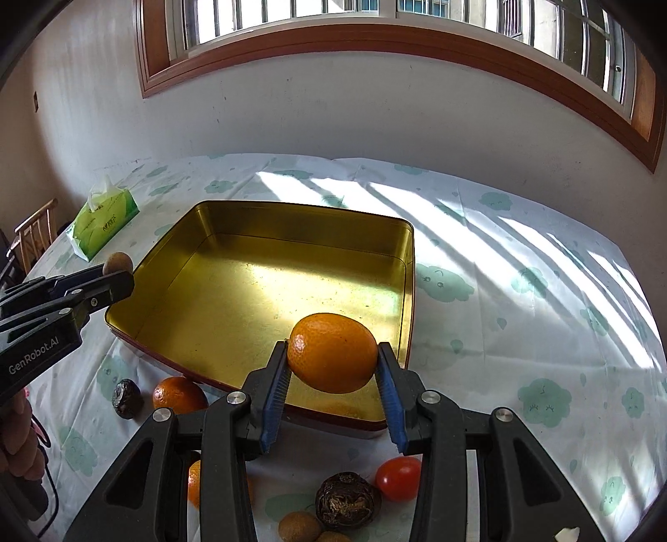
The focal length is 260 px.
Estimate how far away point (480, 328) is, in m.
0.199
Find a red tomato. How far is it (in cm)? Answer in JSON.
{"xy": [398, 478], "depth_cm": 10.9}
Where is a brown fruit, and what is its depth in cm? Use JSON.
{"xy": [118, 262], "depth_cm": 13.0}
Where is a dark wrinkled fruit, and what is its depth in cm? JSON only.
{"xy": [126, 398], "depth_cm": 13.3}
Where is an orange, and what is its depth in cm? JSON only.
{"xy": [334, 352], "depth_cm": 9.7}
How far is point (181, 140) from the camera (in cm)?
62.9
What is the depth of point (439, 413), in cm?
6.4
